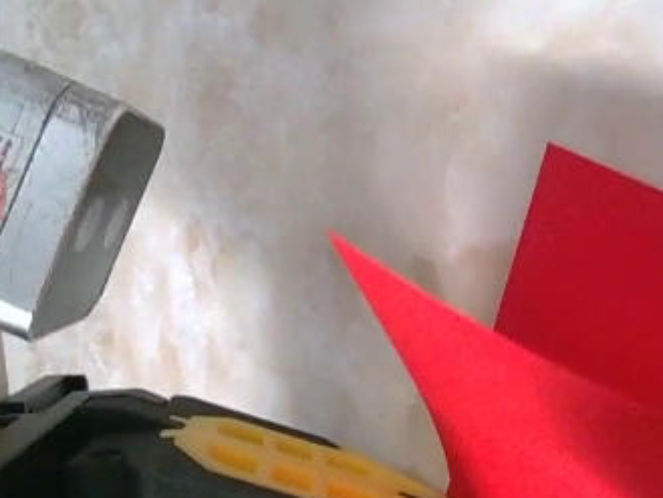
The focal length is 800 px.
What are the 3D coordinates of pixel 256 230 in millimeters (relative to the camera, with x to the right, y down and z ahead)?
(-22, -5, 245)

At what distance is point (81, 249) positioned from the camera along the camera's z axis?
0.139 metres

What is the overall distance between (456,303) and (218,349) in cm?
12.6

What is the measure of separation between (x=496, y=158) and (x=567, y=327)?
0.122 feet

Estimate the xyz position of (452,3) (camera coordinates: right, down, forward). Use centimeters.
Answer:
(2.5, -5.1, 16.5)

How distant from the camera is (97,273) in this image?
0.495ft

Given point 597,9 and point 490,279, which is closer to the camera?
point 597,9

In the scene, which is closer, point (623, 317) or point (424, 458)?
point (623, 317)

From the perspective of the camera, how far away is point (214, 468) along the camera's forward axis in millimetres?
142

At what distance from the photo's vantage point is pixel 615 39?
13.0cm

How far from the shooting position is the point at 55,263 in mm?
131

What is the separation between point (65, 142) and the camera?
0.430 ft

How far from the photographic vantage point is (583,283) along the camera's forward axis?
135 mm

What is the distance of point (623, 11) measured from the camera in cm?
12.8

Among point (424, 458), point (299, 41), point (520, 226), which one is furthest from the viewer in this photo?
point (299, 41)

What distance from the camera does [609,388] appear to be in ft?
0.422

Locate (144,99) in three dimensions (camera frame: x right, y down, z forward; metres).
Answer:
(-0.074, -0.059, 0.327)

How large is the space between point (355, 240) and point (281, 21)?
7.2 cm

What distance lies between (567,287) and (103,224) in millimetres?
83

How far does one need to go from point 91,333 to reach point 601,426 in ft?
1.043

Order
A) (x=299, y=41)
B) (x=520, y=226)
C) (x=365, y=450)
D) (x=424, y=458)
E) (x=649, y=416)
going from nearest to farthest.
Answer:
(x=649, y=416) < (x=520, y=226) < (x=424, y=458) < (x=365, y=450) < (x=299, y=41)

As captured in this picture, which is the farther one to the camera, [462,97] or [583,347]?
[462,97]

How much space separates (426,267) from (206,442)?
6.0 centimetres
